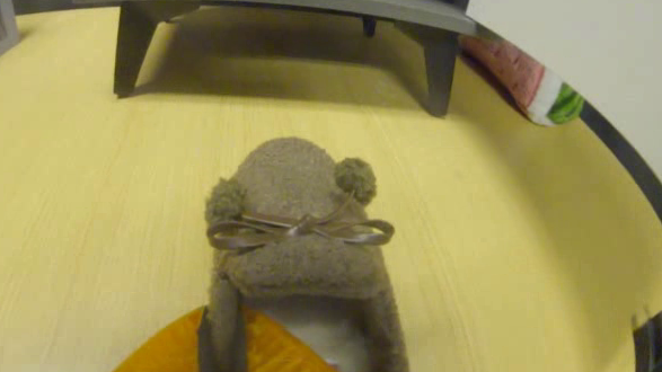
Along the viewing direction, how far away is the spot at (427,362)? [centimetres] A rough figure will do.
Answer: It's 19 cm away.
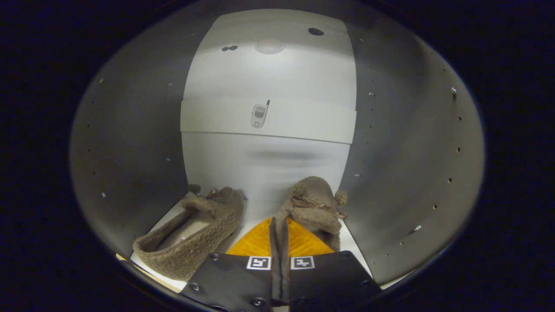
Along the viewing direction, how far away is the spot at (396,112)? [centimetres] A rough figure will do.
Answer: It's 12 cm away.
